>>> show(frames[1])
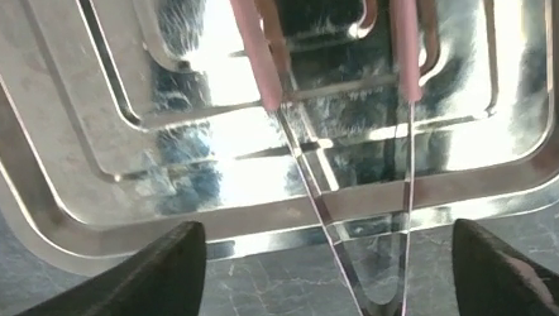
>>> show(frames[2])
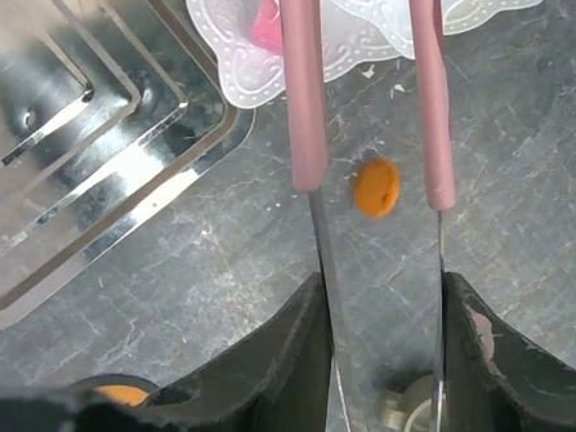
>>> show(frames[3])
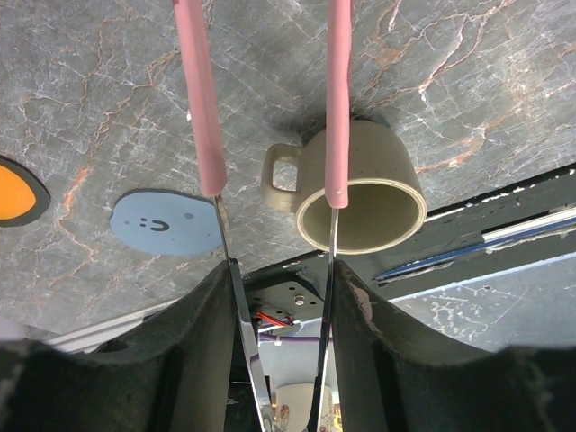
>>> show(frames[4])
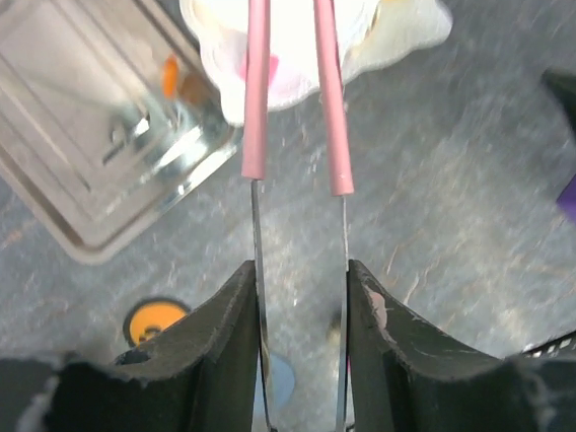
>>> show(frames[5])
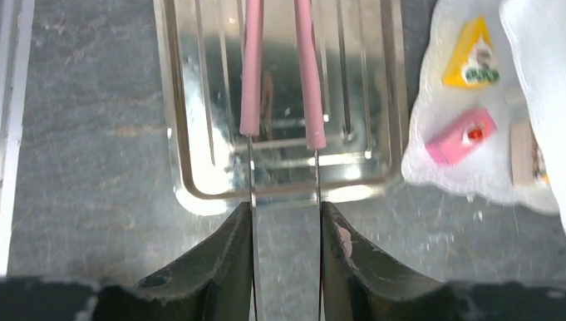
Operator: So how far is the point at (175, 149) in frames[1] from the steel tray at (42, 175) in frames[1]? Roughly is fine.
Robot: 6 cm
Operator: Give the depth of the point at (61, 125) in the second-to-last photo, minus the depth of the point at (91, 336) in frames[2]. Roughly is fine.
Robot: 7 cm
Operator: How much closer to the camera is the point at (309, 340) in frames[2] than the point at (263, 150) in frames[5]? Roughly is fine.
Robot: 29 cm
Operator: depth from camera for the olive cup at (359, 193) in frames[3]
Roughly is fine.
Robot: 24 cm
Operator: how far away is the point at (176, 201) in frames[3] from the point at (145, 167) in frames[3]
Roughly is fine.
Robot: 3 cm
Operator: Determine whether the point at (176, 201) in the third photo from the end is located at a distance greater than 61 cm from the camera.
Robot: no
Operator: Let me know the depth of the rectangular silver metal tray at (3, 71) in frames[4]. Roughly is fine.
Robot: 50 cm
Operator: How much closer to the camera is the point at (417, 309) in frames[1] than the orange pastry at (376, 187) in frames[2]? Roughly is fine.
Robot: 15 cm
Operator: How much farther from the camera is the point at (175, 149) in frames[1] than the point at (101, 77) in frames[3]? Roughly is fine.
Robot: 5 cm
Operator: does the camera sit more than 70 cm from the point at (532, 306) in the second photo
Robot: no
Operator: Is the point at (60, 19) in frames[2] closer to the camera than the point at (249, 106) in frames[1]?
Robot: no
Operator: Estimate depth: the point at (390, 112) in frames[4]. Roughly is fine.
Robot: 46 cm
